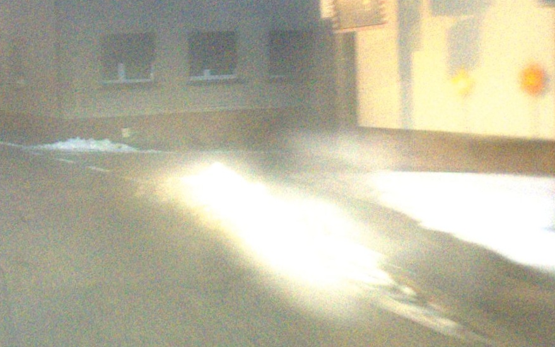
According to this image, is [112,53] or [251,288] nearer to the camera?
[251,288]

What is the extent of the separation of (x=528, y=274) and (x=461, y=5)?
7704mm

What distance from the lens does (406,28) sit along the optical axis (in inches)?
661

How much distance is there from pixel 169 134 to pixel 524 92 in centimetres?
1763

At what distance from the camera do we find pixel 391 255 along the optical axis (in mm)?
9517

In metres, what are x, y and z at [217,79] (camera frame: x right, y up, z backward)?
(-1.89, 2.82, -31.95)

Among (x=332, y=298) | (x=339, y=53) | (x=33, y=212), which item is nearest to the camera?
(x=332, y=298)

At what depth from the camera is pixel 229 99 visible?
3207 centimetres

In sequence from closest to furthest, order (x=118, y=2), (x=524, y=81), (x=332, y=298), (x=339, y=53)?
1. (x=332, y=298)
2. (x=524, y=81)
3. (x=339, y=53)
4. (x=118, y=2)

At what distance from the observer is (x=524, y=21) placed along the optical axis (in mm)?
14717

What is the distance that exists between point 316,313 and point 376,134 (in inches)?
410

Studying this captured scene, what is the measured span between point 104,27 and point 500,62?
1700 centimetres

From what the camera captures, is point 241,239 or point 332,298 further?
point 241,239

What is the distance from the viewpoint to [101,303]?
764 cm

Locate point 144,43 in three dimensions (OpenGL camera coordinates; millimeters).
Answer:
(-4032, 3730, -30526)

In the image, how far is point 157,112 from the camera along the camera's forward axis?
3081 centimetres

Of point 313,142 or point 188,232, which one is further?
point 313,142

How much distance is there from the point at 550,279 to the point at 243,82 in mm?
24436

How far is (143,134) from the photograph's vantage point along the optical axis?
30.7 metres

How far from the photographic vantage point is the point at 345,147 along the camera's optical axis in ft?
54.8

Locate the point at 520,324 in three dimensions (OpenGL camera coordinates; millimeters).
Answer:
(1600, -946, -7054)

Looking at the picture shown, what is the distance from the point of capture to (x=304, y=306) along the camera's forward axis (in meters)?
7.60

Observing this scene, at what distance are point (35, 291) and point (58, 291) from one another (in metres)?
0.19
